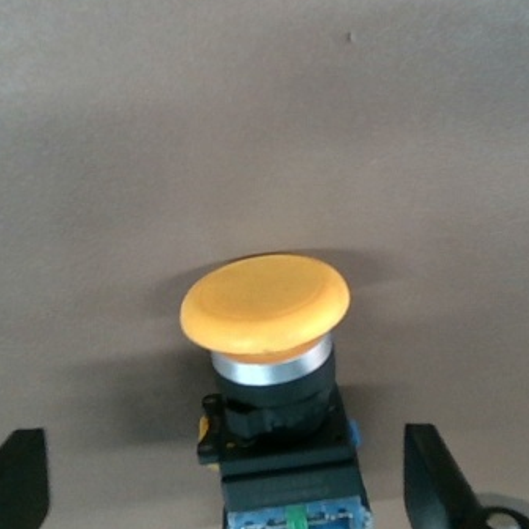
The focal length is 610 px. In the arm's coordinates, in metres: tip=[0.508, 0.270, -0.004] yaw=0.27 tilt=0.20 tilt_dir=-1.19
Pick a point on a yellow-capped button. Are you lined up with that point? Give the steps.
Yellow-capped button: pixel (265, 306)
Spot straight below the gripper: (229, 440)
Offset right in the image ≈ 0.010 m
Offset up in the image ≈ 0.047 m
Image right, in the arm's axes = (cos(yaw), sin(yaw)) = (cos(0.27), sin(0.27)) = (0.964, 0.267)
Image up, in the arm's axes = (-sin(yaw), cos(yaw)) = (-0.267, 0.964)
Move = offset right * image right + offset up * image up = 0.010 * (0.964, 0.267) + 0.047 * (-0.267, 0.964) = (-0.003, 0.048) m
Goal = tip + move = (0.508, 0.270) + (-0.003, 0.048) = (0.505, 0.318) m
Length of the move = sqrt((-0.003)^2 + 0.048^2) = 0.048 m
Lined up (within 0.02 m)? 0.048 >= 0.02, so no
